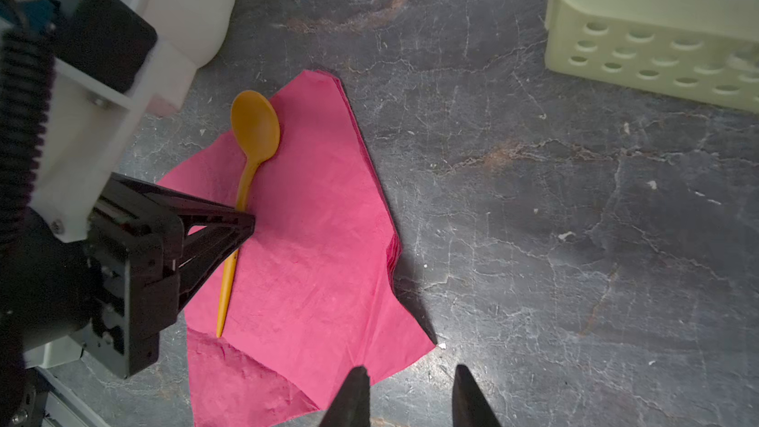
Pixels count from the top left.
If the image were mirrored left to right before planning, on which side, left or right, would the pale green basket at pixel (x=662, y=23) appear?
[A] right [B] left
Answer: B
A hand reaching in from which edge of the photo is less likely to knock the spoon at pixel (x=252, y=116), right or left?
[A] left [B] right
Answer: B
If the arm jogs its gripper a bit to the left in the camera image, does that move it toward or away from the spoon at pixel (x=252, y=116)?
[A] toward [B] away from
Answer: A
